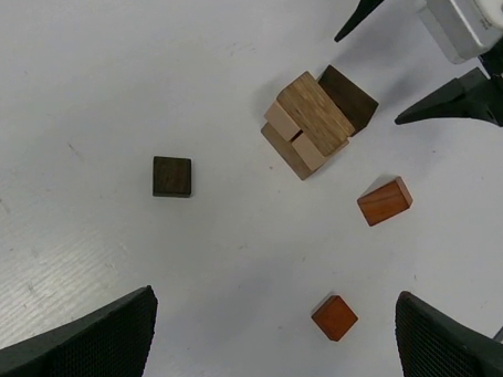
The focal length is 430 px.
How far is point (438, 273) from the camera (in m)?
0.444
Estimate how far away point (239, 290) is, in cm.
37.1
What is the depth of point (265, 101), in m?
0.399
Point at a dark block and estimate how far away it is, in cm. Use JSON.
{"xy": [173, 171], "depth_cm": 34.8}
